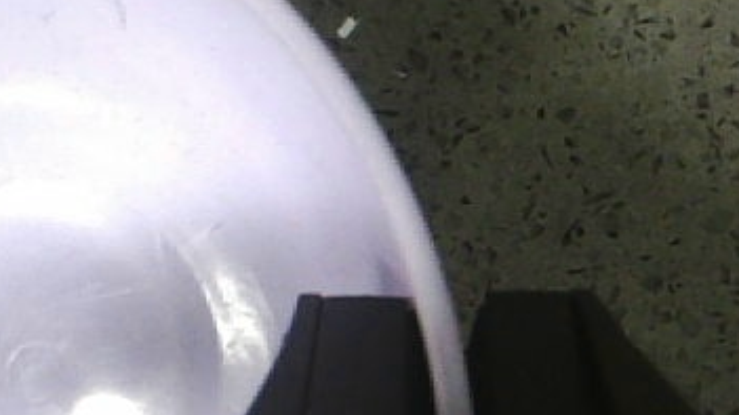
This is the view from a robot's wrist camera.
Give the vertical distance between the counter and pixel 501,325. It's 59 mm up.
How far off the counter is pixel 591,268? It's 0 mm up.
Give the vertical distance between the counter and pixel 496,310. Its height is 57 mm.
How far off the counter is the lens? It's 167 mm up.
